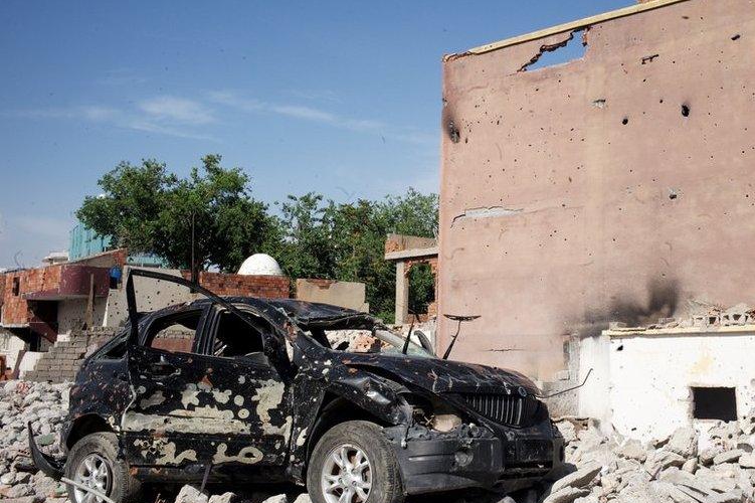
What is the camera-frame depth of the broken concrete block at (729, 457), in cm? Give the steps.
Edges: (713, 458), (741, 454)
Physical size across the view ~ 29.1 cm
Size in pixels = sqrt((741 - 713)**2 + (458 - 454)**2) = 28 px
Focal length ~ 950 px
Depth = focal length * physical size / size in pixels = 950 * 29.1 / 28 = 987.3 cm
